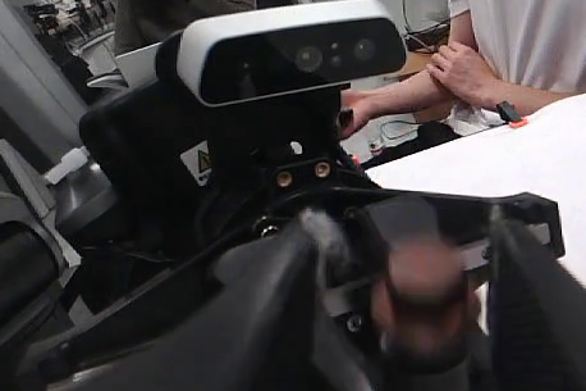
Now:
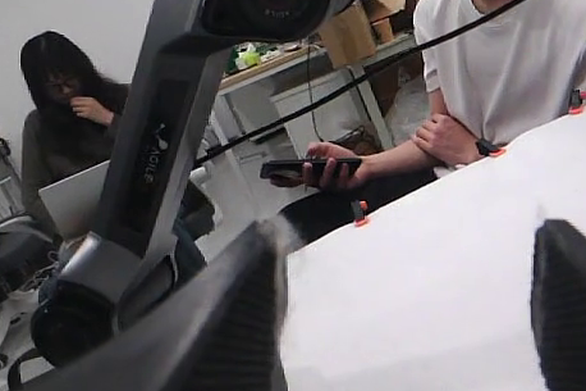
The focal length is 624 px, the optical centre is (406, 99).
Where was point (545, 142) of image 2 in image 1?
[576, 121]
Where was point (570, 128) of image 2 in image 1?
out of view
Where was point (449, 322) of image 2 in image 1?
hidden
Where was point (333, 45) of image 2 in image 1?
out of view
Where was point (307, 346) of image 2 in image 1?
hidden
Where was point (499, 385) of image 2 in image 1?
out of view
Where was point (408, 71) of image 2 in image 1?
out of view
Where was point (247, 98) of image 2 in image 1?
out of view
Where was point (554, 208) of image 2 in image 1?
hidden
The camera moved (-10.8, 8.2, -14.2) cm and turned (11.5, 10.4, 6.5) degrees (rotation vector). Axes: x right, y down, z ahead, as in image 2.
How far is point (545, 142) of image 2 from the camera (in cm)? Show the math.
Match in image 1: (576, 121)
Lens distortion: small
Without the rotation = (576, 121) rotated by (-11.5, -10.4, -6.5) degrees = (470, 233)
Disparity in y = 233 - 142 = 91 px
Pixels from centre = 233 - 99 = 134 px
Depth = (focal length * move down - pixels from centre * move ahead) / disparity = (624 * 8.2 - 134 * (-14.2)) / 91 = (5116.8 - (-1902.8)) / 91 = 7019.6 / 91 = 77.1 cm
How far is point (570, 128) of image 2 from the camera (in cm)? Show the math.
Match in image 1: out of view, so can't triangulate
Estimated depth ≈ 78.1 cm
